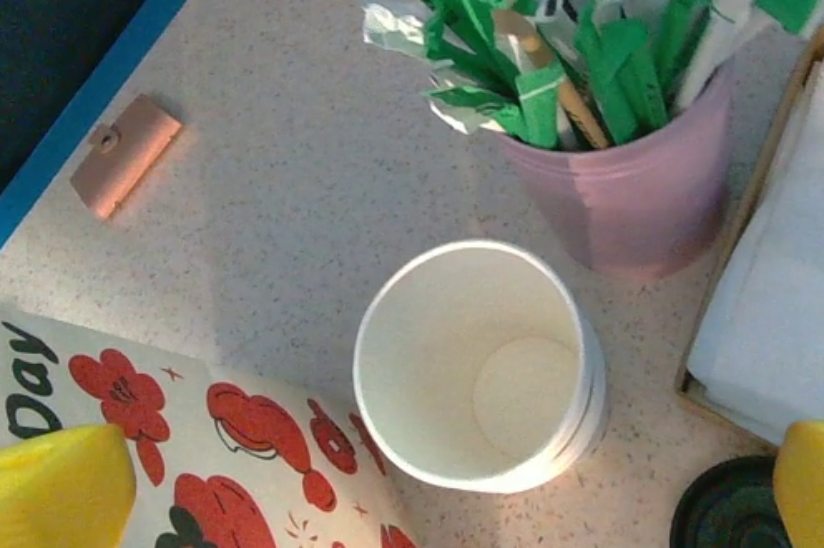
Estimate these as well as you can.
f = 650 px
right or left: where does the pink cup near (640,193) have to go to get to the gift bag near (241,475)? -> left
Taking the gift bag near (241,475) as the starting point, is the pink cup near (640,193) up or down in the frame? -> up
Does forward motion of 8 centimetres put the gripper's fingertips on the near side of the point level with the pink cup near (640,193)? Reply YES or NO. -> YES
